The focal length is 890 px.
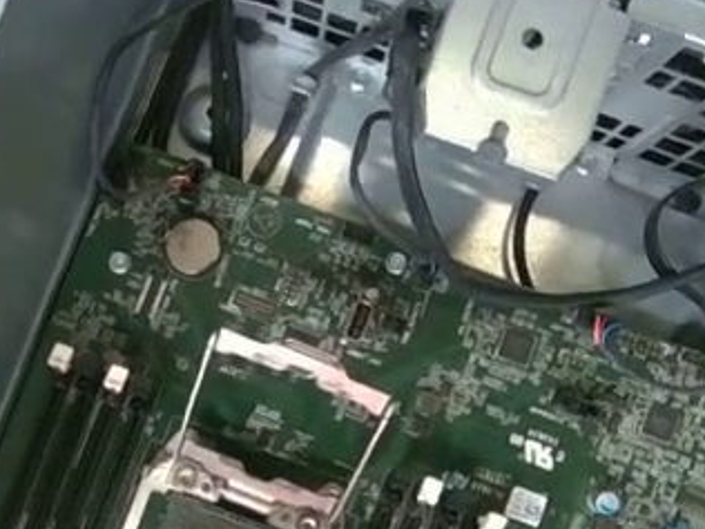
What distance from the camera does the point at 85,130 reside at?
292 mm

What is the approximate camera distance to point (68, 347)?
0.968 ft

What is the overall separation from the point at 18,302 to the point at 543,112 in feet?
0.562

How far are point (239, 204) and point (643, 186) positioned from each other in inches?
6.23

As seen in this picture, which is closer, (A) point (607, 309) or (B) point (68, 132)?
(B) point (68, 132)

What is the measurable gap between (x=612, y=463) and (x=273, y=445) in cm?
12.2

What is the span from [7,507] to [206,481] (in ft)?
0.235

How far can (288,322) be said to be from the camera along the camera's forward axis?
32.2 cm

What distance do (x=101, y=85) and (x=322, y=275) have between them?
0.332 ft

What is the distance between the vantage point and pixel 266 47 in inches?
14.12

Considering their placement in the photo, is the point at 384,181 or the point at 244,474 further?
the point at 384,181

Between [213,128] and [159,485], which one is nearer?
[159,485]

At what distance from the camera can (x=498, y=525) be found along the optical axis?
11.63 inches

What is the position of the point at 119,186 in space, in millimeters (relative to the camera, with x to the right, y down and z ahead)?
(-86, -29, 323)

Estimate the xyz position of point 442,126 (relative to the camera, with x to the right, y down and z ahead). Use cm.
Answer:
(2.4, -3.7, 25.4)

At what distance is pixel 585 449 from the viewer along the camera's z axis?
32.4 centimetres

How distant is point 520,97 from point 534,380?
0.114 meters

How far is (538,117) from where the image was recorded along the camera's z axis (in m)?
0.258

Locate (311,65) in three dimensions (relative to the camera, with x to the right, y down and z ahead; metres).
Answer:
(-0.017, -0.075, 0.351)

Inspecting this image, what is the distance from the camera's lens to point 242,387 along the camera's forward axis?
0.316 meters

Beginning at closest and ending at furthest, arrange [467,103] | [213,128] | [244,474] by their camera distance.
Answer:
[467,103]
[244,474]
[213,128]

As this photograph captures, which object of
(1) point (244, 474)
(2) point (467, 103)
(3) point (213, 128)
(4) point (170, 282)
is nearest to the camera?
(2) point (467, 103)

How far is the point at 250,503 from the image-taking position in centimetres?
30.1
